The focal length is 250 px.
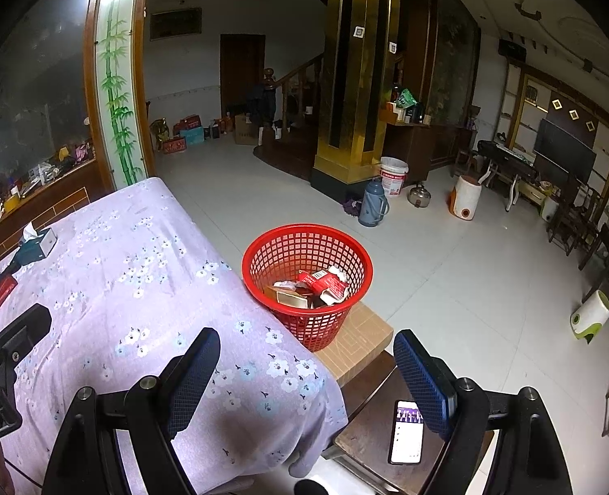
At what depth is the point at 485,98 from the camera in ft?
10.393

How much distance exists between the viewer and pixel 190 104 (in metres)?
3.738

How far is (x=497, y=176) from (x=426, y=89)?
6.536 feet

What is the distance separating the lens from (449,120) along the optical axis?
3373mm

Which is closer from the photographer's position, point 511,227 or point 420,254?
point 420,254

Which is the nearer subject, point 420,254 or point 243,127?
point 420,254

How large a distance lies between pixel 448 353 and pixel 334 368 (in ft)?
3.271

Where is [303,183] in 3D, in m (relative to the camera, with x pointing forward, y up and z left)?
(2.517, 0.662, 0.013)

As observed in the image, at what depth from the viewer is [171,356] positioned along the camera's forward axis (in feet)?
0.912

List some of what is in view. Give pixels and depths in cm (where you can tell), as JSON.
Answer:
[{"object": "white bucket", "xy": [393, 177], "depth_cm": 221.6}, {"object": "cardboard box", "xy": [361, 336], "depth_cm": 49.3}, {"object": "lit phone", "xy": [407, 432], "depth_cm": 40.7}, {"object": "red mesh basket", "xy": [307, 267]}, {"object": "thermos", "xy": [373, 203], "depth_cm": 179.1}, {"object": "dark wooden stool", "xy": [364, 426], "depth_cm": 43.3}]

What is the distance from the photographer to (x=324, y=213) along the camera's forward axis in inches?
80.58

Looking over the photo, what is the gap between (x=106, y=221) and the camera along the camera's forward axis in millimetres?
550

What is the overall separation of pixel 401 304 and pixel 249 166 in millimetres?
2376

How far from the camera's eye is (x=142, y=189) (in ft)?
2.272

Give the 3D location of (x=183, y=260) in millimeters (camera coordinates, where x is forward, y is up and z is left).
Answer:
(424, -22, 223)

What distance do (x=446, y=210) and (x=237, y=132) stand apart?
10.349ft

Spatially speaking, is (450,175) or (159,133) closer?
(450,175)

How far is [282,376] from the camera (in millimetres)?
264
